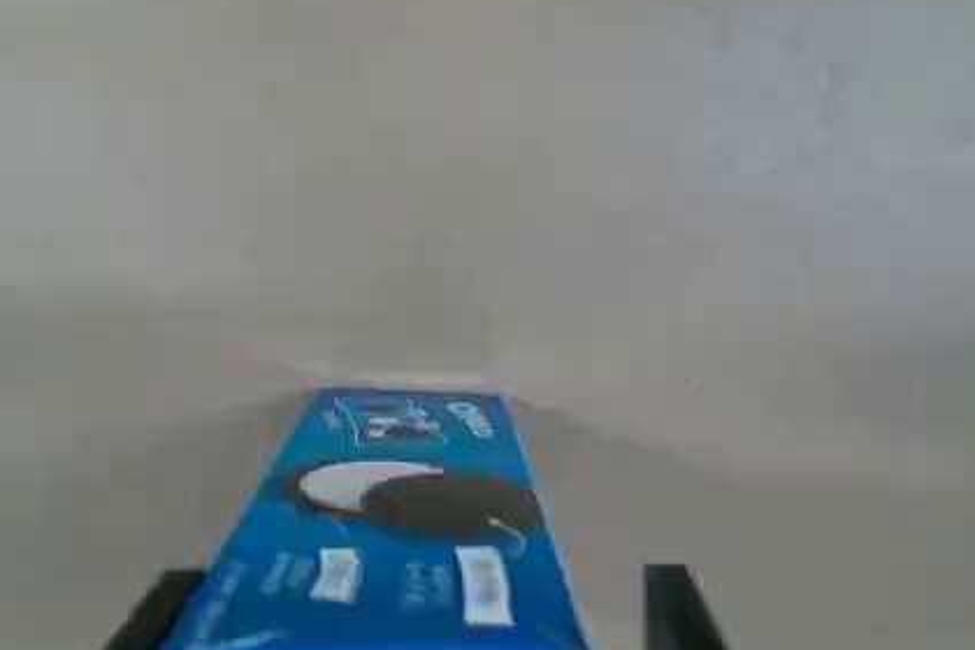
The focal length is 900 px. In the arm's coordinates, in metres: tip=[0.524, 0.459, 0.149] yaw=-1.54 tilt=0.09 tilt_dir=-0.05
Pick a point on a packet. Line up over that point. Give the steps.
Packet: at (391, 616)
Spot straight below the gripper: (434, 585)
Error right in the image ≈ -0.005 m
Error up in the image ≈ 0.002 m
Image right, in the arm's axes = (cos(yaw), sin(yaw)) = (cos(-1.54), sin(-1.54)) = (0.031, -1.000)
Image up, in the arm's axes = (-sin(yaw), cos(yaw)) = (1.000, 0.031)
Move = error right × image right + error up × image up = -0.005 × (0.031, -1.000) + 0.002 × (1.000, 0.031) = (0.002, 0.005) m
Goal = tip + move = (0.524, 0.459) + (0.002, 0.005) = (0.526, 0.464) m
Length of the move = √(0.002² + 0.005²) = 0.005 m
Lined up to begin with (within 0.02 m)? 0.005 < 0.02, so yes
